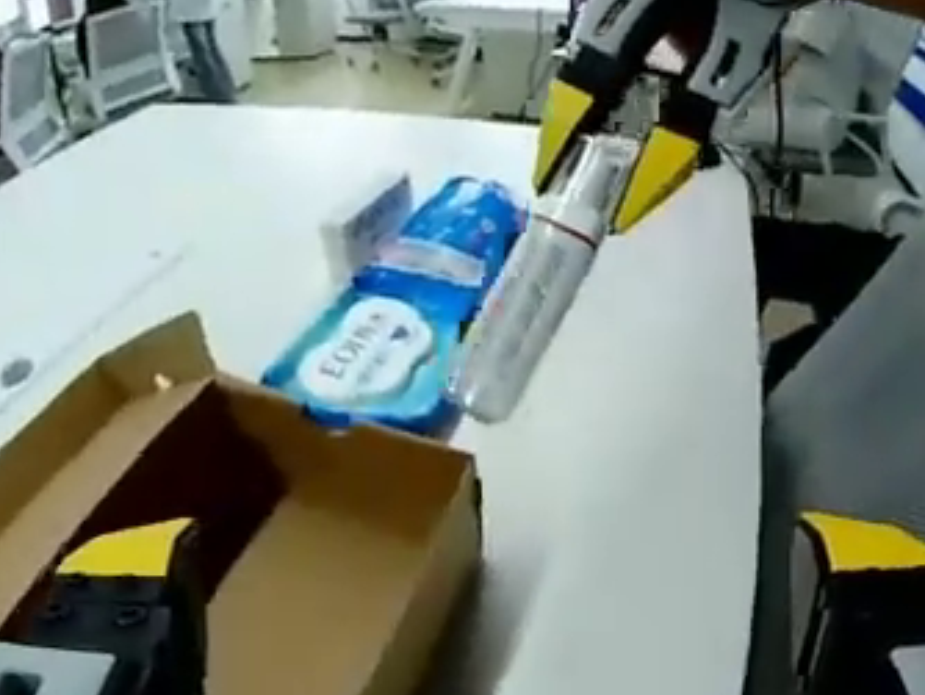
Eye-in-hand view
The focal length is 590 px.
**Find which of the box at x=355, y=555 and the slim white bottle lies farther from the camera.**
the box

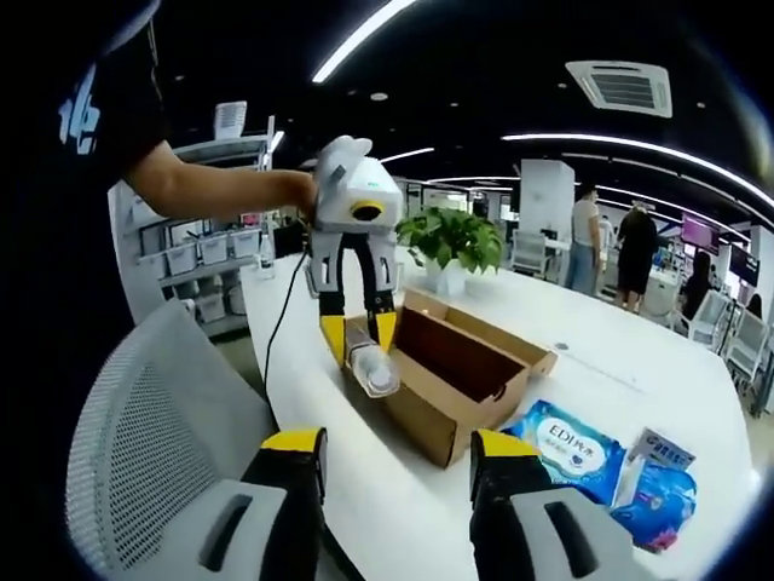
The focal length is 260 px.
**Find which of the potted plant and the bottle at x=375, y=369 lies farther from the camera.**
the potted plant

